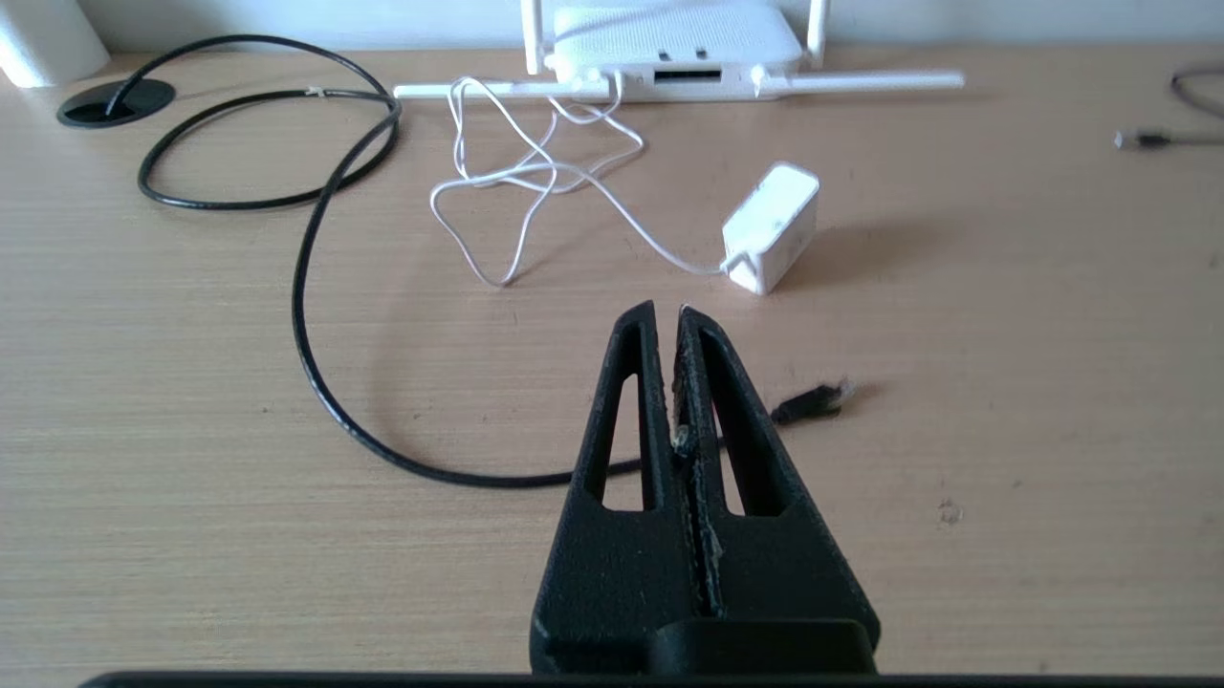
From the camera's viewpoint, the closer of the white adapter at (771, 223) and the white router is the white adapter.
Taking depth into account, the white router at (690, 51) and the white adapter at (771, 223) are 22.2 centimeters apart.
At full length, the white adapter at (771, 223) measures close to 6.8 centimeters.
